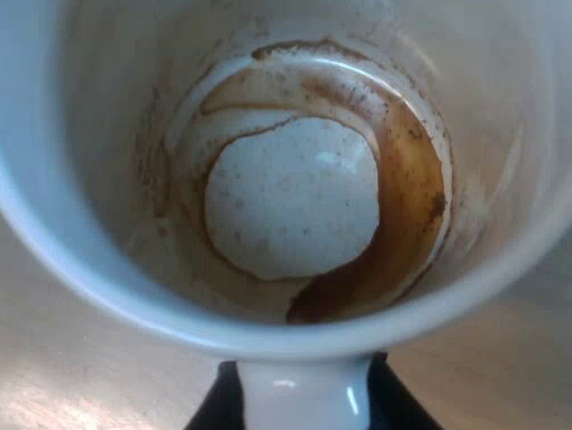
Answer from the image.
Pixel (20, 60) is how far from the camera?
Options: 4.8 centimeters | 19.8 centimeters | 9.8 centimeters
9.8 centimeters
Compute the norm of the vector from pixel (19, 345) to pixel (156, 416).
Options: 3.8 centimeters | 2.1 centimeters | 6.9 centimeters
6.9 centimeters
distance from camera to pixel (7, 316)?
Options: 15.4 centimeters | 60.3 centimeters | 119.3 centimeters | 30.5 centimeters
30.5 centimeters
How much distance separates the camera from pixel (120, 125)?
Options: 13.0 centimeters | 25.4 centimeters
13.0 centimeters
